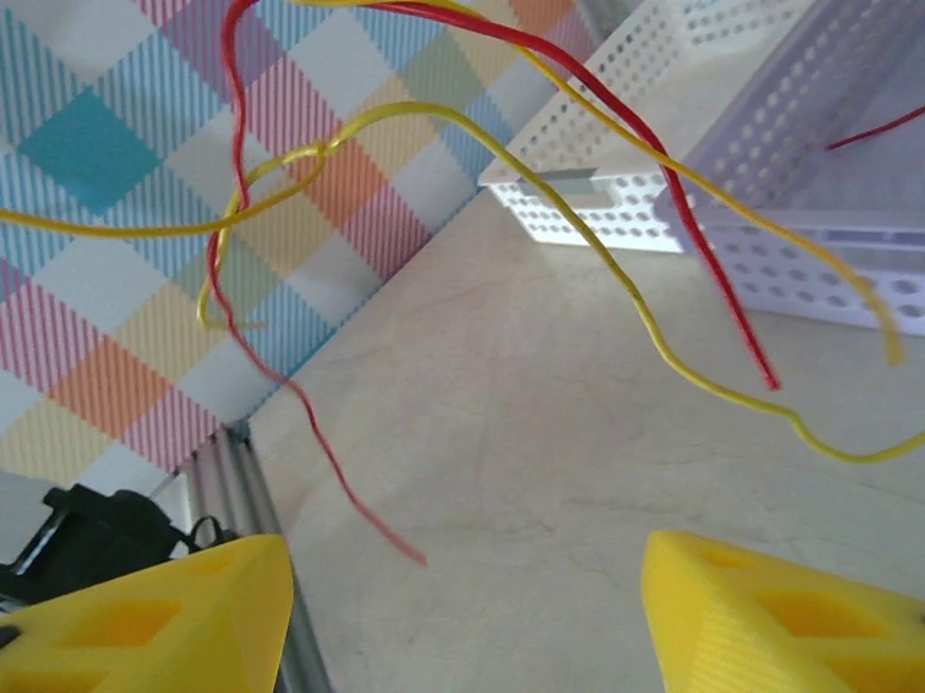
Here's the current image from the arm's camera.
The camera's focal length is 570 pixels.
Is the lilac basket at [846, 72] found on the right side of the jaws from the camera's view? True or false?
True

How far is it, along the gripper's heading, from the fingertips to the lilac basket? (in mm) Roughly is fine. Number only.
335

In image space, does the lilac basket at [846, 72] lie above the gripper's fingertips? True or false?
True

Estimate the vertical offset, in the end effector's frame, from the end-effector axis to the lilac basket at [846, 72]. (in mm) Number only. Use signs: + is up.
72

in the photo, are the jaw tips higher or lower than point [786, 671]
Higher

